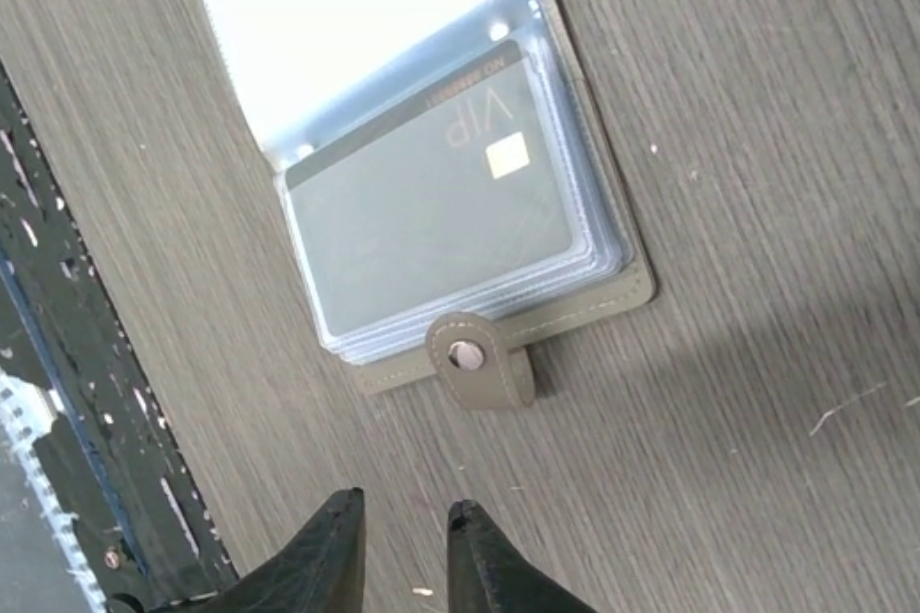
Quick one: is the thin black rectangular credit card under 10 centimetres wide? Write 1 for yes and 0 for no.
1
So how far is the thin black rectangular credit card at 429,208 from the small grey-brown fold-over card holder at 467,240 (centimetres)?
1.4
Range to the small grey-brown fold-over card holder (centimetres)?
20.4
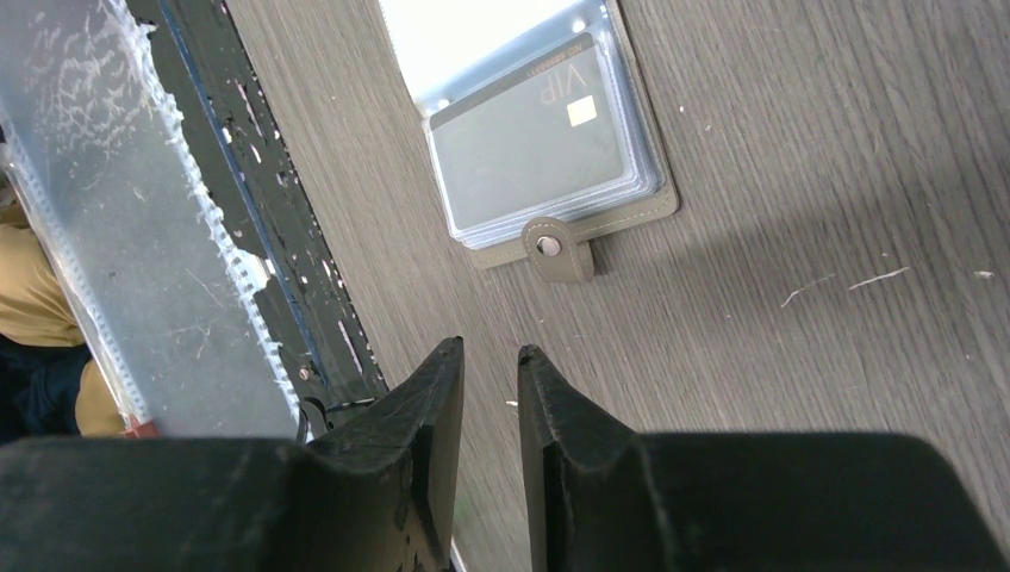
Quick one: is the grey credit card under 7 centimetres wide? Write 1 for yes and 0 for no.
1
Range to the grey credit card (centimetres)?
20.6
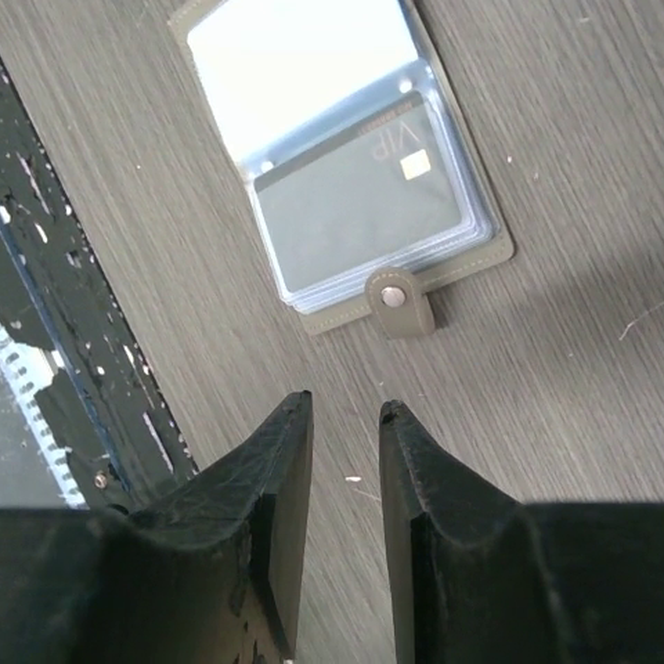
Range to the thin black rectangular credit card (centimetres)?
24.2
